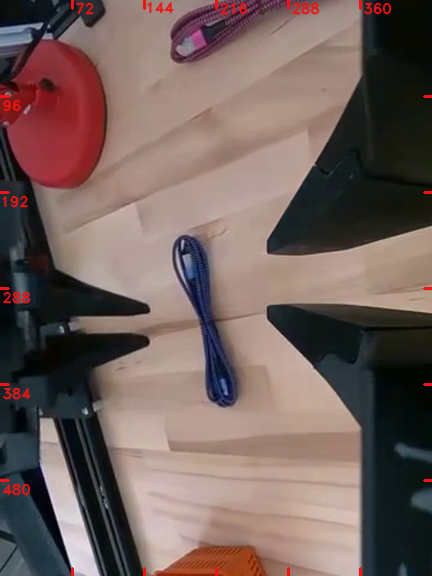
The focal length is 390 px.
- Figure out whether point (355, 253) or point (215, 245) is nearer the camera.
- I'd say point (355, 253).
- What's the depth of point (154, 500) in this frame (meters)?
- It's 0.476 m away.
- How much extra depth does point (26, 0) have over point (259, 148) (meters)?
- 0.219 m behind.
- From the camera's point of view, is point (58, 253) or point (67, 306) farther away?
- Point (58, 253) is more distant.
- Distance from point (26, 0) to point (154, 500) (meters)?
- 0.681 m
